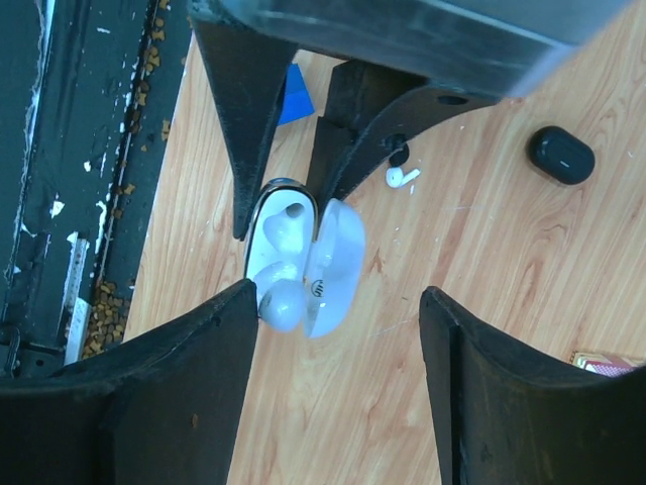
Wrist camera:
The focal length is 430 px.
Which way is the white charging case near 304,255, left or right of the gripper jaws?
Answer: left
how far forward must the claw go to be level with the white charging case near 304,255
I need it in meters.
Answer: 0.017 m
